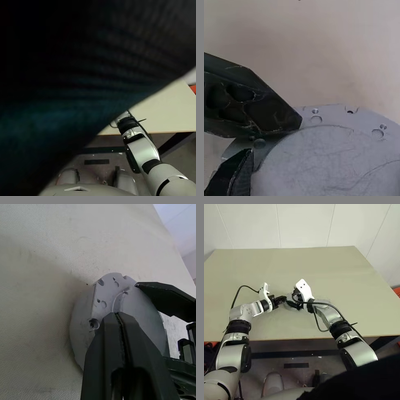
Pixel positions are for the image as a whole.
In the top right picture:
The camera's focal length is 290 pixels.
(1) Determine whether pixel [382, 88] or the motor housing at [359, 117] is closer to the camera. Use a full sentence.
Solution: Checking pixel [382, 88] against the motor housing at [359, 117], the one with less depth is the motor housing at [359, 117].
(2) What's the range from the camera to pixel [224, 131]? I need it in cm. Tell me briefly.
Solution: Looking through the camera, pixel [224, 131] is about 10.8 centimetres away.
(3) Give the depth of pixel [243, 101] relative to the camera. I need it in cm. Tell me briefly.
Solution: From the lens, pixel [243, 101] is about 10.3 centimetres away.
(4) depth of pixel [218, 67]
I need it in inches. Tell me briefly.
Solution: The range from the camera to pixel [218, 67] is 3.8 inches.
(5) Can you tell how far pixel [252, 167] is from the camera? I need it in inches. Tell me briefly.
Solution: In camera coordinates, pixel [252, 167] has a depth of 3.9 inches.
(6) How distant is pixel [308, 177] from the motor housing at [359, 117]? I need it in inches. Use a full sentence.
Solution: Taking depth into account, the motor housing at [359, 117] and pixel [308, 177] are 1.5 inches apart.
